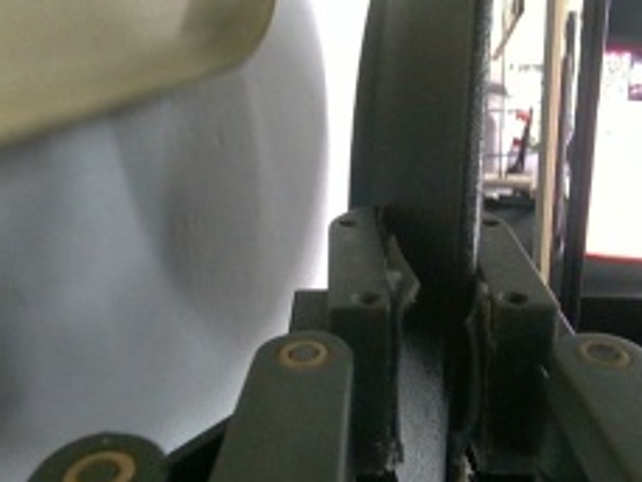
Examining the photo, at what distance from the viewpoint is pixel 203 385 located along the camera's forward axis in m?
0.183

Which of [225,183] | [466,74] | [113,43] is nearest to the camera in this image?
[466,74]

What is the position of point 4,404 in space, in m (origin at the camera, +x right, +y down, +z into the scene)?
(-0.060, 0.031, 0.121)

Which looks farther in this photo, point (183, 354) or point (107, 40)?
point (183, 354)

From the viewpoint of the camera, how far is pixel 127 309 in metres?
0.150

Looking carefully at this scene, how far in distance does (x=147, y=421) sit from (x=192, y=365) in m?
0.021

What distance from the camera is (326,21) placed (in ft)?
0.775

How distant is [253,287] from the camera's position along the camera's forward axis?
20.5 cm

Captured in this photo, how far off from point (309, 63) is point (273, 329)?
0.099m

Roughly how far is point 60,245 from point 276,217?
0.093 metres

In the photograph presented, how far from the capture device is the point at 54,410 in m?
0.132

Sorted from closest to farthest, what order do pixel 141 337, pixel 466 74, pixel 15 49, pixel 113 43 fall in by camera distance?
pixel 466 74
pixel 15 49
pixel 113 43
pixel 141 337

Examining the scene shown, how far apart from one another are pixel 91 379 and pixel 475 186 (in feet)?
0.330

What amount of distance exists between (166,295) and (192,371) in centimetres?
2.7

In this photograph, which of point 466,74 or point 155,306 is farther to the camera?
point 155,306

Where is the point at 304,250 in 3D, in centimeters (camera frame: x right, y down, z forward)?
(-0.6, 0.4, 23.8)

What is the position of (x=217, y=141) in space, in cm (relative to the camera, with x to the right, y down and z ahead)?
(-2.9, -2.8, 17.5)

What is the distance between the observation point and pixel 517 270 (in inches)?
3.39

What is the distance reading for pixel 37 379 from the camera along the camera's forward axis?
127mm

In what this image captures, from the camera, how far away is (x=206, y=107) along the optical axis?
169 mm

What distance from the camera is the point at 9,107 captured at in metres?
0.114

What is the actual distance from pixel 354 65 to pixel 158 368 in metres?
0.163

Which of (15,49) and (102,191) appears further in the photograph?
(102,191)
